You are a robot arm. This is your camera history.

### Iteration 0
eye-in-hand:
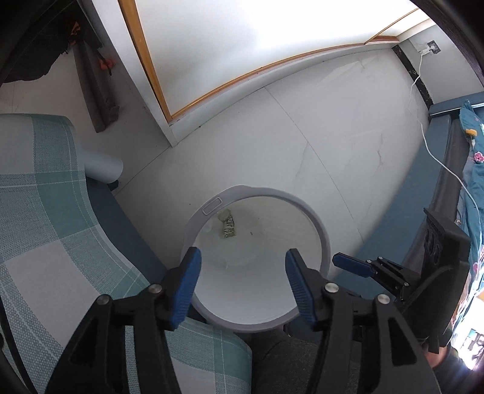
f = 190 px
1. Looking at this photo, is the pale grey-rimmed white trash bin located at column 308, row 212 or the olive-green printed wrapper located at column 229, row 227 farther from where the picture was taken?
The olive-green printed wrapper is further.
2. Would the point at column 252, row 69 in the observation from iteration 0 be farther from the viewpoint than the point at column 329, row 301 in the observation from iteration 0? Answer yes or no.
yes
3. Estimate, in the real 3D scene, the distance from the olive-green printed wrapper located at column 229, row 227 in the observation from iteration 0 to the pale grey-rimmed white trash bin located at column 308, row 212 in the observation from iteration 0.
18.3 cm

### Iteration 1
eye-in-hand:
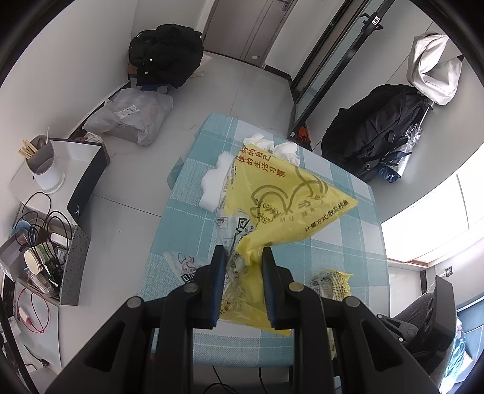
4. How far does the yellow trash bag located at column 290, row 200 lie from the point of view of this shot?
Estimated at 11.1 cm.

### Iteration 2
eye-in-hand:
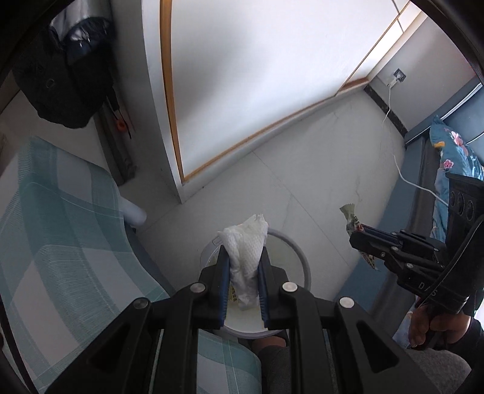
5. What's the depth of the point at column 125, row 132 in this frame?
Roughly 53.7 cm.
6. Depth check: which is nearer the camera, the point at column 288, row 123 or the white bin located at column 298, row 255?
The white bin located at column 298, row 255 is closer to the camera.
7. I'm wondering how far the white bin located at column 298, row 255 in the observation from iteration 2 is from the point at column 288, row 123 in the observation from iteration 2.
About 51.1 cm, straight-line.

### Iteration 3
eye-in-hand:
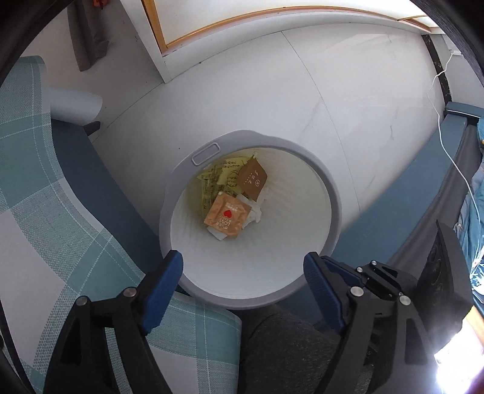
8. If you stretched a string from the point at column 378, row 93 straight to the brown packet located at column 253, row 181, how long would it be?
Just about 52.8 cm.
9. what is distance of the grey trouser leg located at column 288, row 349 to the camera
Looks like 17.3 cm.
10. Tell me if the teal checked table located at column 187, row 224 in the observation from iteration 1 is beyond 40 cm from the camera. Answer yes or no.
no
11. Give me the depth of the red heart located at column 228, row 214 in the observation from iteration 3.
31.8 cm or so.
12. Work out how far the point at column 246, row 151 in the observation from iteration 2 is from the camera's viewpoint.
57.0 cm from the camera.
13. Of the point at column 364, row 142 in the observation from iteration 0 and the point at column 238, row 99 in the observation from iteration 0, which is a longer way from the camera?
the point at column 364, row 142 in the observation from iteration 0
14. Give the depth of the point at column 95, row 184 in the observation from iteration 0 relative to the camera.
The camera is 21.9 cm from the point at column 95, row 184 in the observation from iteration 0.
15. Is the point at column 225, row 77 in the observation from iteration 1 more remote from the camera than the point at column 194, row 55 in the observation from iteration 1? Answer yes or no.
yes
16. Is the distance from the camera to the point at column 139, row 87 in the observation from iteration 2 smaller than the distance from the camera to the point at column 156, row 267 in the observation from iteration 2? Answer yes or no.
yes
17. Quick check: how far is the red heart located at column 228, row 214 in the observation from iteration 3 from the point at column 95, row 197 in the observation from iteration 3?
They're about 21.2 cm apart.
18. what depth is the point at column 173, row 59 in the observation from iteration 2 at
I'd say 13.7 cm.
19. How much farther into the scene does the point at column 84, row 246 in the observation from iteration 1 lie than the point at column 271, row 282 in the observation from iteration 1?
35.4 cm more distance.
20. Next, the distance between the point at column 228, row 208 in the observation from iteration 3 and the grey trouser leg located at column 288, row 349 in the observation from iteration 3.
Best guess: 23.6 cm.
